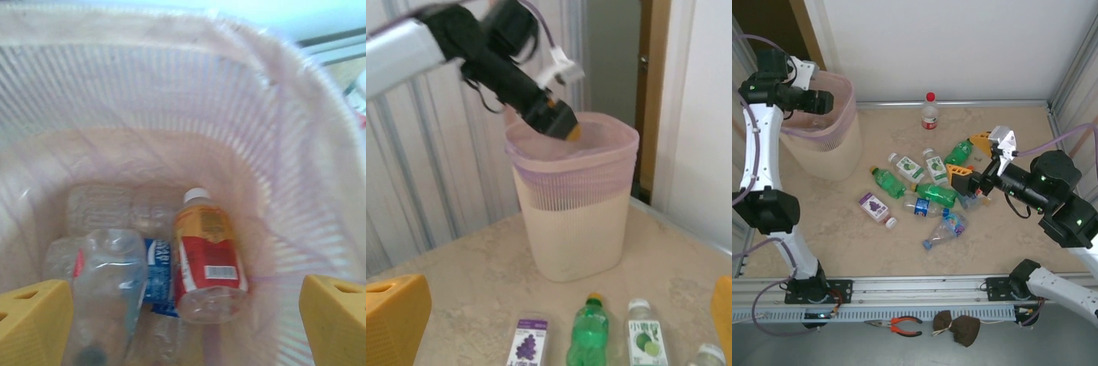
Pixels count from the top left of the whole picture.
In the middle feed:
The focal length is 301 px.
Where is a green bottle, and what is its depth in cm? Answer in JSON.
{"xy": [589, 335], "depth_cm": 48.9}
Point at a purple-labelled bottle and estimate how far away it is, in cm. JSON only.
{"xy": [528, 343], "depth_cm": 49.1}
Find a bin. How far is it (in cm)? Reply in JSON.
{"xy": [578, 221], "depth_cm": 56.3}
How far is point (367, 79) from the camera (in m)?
0.349
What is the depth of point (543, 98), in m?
0.467
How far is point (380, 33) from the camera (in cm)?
35.0
